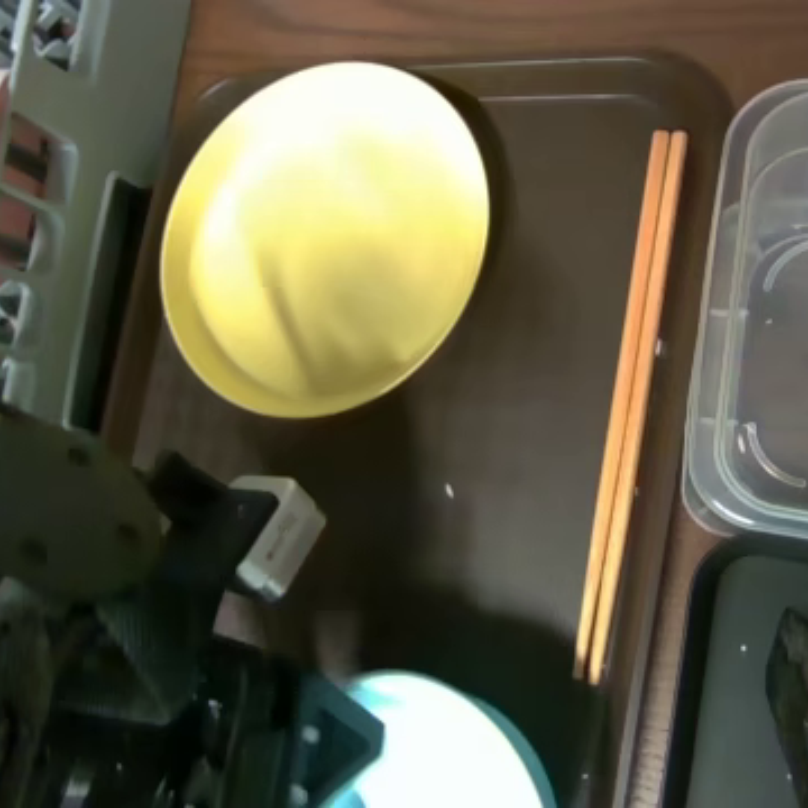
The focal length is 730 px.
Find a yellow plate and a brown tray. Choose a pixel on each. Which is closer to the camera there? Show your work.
Yellow plate: pixel (324, 239), depth ≈ 38.4 cm
Brown tray: pixel (434, 593), depth ≈ 33.4 cm
Comparison: 33.4 < 38.4
Closer: brown tray
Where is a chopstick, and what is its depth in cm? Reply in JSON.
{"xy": [643, 362], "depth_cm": 31.1}
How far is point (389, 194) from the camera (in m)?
0.373
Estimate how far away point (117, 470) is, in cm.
19.7
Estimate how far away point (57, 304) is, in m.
0.387
